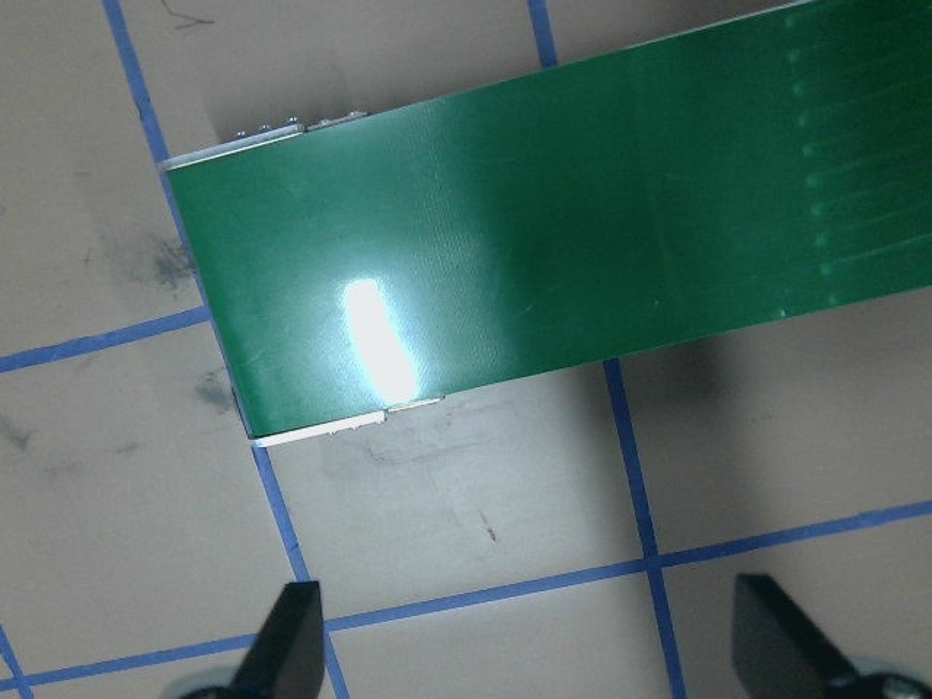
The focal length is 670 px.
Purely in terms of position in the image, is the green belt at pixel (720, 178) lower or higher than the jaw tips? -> higher
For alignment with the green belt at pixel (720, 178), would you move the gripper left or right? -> right
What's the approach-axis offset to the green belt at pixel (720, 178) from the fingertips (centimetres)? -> about 19.3 centimetres
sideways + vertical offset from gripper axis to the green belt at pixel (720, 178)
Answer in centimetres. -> right by 11.4 centimetres, up by 12.6 centimetres
